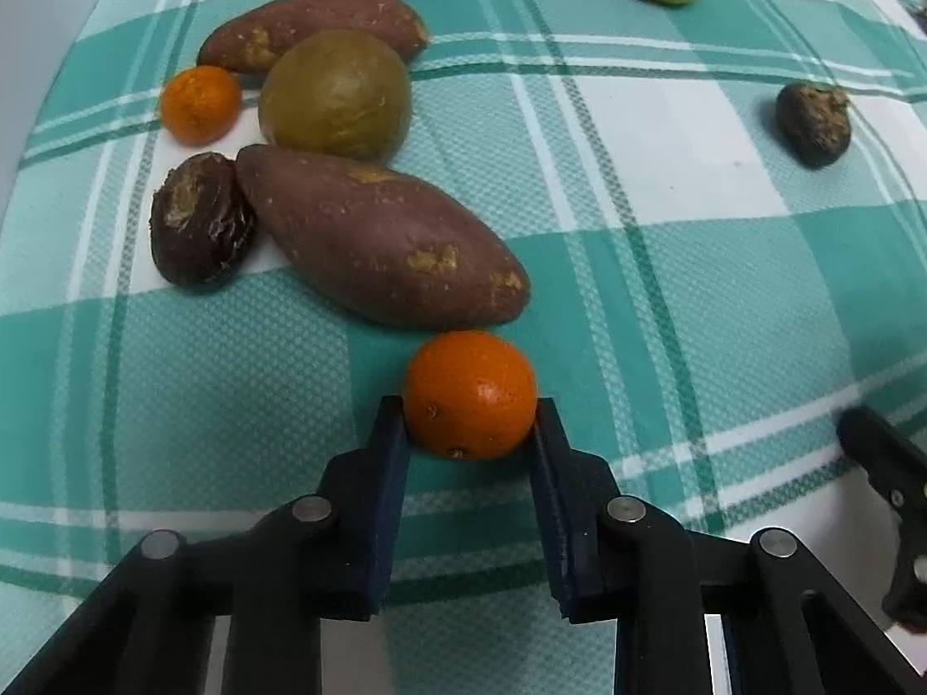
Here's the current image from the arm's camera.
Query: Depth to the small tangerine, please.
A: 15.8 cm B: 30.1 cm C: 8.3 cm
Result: A
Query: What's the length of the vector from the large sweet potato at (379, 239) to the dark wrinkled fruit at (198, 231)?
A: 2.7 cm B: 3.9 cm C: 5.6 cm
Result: C
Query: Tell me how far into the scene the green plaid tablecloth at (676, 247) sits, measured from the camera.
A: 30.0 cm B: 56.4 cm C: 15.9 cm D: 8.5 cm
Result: C
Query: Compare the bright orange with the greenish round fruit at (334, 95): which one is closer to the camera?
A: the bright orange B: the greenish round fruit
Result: A
